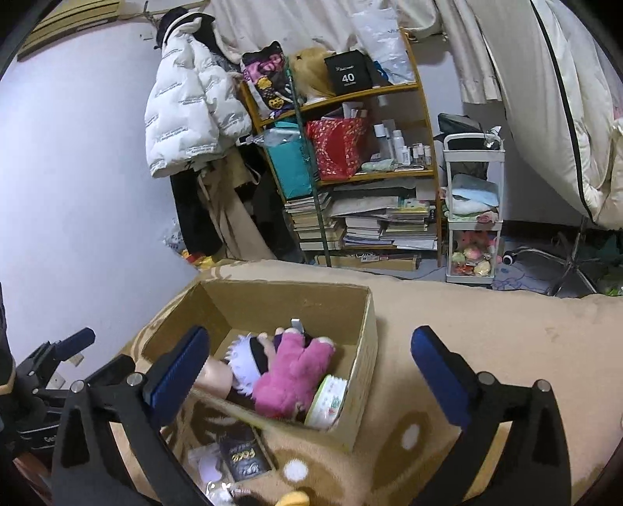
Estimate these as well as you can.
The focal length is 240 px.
Input: Tell me the distance from the viewpoint to the white-haired doll at column 245, row 354. Report lengths in cm. A rough figure will do. Leave out the unit.
Output: 27
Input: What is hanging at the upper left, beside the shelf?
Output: A puffy jacket
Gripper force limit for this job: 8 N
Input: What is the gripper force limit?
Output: 8 N
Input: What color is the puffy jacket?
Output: White
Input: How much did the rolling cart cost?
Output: The photo can't show what the cart cost.
